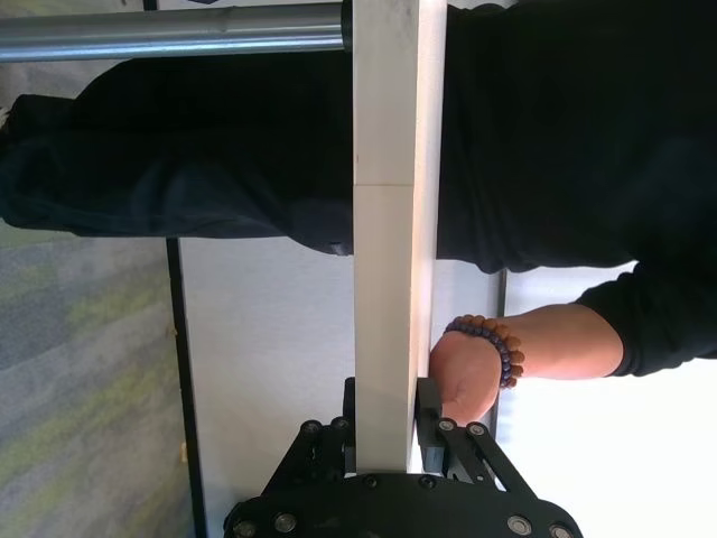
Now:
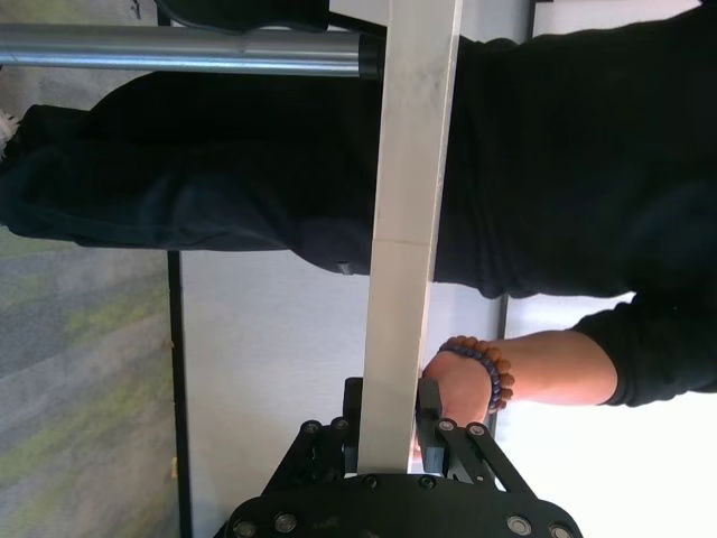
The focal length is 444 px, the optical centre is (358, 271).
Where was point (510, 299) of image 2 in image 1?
[509, 275]
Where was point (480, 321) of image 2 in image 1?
[480, 298]
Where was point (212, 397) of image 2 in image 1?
[217, 382]
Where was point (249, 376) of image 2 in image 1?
[253, 360]
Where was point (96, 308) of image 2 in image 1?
[98, 298]
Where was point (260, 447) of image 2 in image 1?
[267, 430]
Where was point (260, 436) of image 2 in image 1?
[266, 419]
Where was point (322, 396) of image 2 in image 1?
[326, 378]
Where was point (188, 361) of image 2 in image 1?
[192, 348]
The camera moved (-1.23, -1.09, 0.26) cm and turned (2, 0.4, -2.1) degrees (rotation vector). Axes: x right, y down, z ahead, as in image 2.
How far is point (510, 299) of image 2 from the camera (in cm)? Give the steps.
Match in image 1: (509, 275)
Lens distortion: small
Without the rotation = (509, 275) rotated by (-2, -0.4, 2.1) degrees = (505, 296)
Shift in x = 505 - 510 = -5 px, too small to triangulate
Depth by eye ≈ 116.5 cm
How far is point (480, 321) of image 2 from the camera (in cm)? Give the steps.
Match in image 1: (480, 298)
Lens distortion: small
Without the rotation = (480, 298) rotated by (-2, -0.4, 2.1) degrees = (476, 318)
Shift in x = 476 - 480 = -4 px, too small to triangulate
Depth by eye ≈ 120.6 cm
